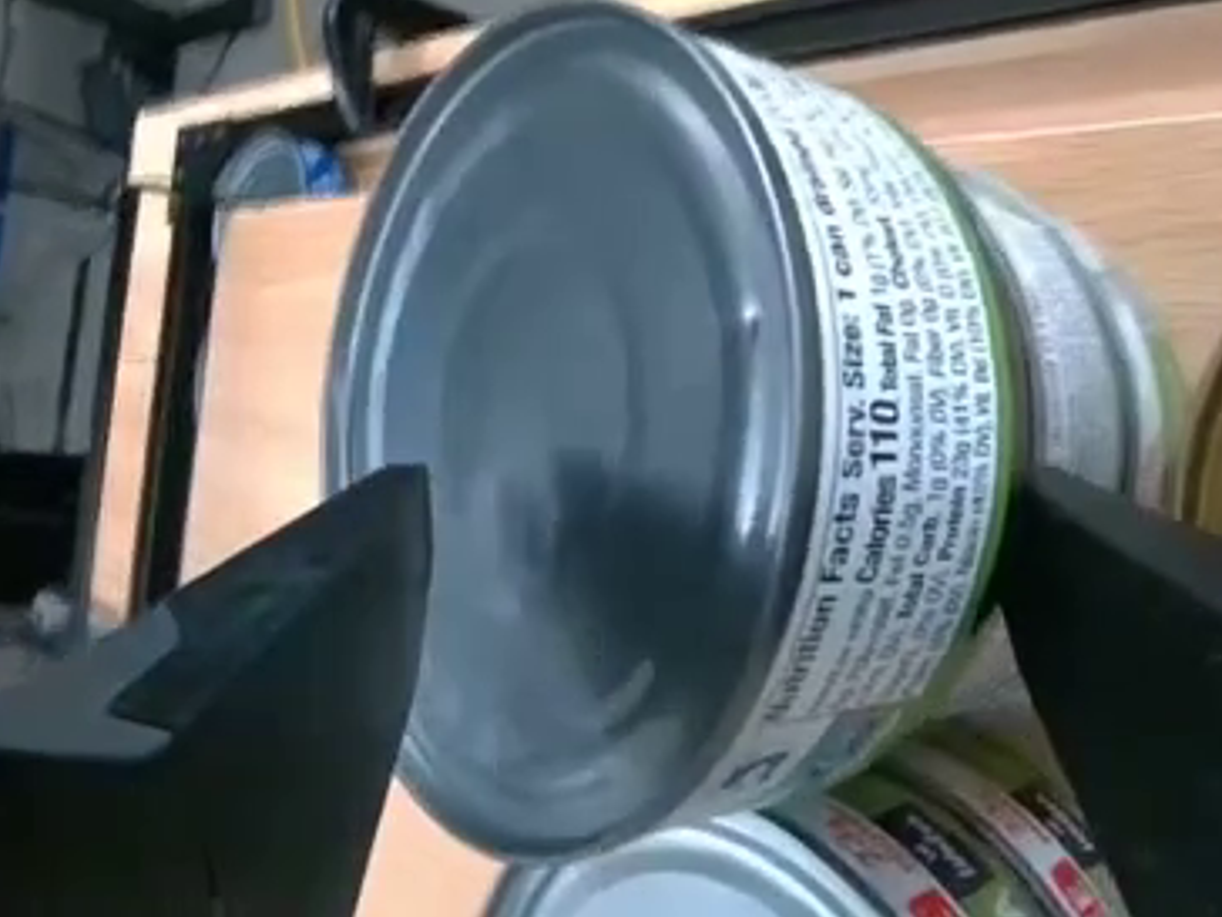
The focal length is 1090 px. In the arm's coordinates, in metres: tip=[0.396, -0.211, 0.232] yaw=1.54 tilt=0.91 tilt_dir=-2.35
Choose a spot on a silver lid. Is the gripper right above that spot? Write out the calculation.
Silver lid: pixel (575, 334)
Where the gripper would land: (728, 507)
Gap right in the image ≈ -0.009 m
Gap up in the image ≈ 0.017 m
Image right, in the arm's axes = (cos(yaw), sin(yaw)) = (cos(1.54), sin(1.54)) = (0.031, 1.000)
Image up, in the arm's axes = (-sin(yaw), cos(yaw)) = (-1.000, 0.031)
Move = gap right × image right + gap up × image up = -0.009 × (0.031, 1.000) + 0.017 × (-1.000, 0.031) = (-0.017, -0.008) m
Target = tip + move = (0.396, -0.211) + (-0.017, -0.008) = (0.379, -0.219) m
Length of the move = √((-0.017)² + (-0.008)²) = 0.019 m
Lined up (within 0.02 m)? 0.019 < 0.02, so yes
